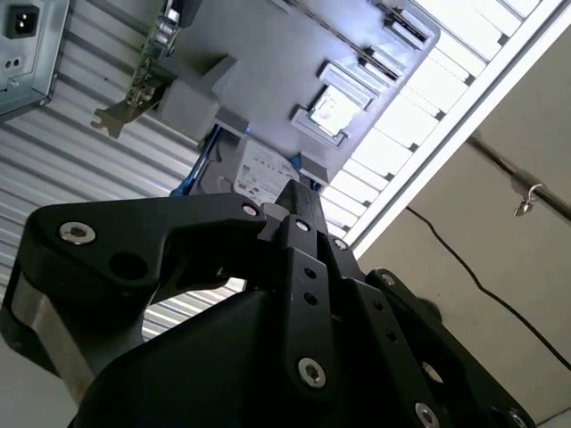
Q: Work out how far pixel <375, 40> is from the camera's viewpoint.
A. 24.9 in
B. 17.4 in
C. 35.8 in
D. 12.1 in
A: D
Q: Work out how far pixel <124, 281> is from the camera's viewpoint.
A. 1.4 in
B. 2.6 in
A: B
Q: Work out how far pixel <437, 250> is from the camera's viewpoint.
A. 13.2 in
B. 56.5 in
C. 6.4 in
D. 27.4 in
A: B
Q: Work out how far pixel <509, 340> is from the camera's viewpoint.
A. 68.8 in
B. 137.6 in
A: A
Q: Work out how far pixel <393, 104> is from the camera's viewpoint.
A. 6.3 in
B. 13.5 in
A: B
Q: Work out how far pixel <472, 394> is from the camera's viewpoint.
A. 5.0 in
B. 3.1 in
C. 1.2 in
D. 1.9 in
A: B
